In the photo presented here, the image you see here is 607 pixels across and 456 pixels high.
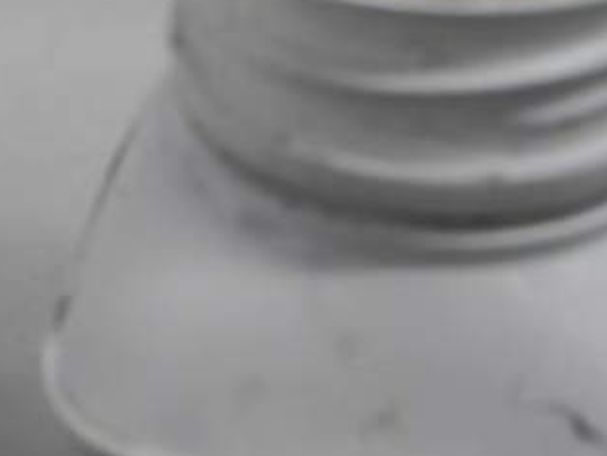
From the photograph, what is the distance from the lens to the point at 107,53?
21.1 cm

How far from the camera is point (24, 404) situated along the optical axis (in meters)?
0.149

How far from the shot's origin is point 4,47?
0.681 ft

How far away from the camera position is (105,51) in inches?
8.34

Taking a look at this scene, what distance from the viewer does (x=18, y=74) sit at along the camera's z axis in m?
0.202

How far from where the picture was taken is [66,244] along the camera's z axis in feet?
0.561
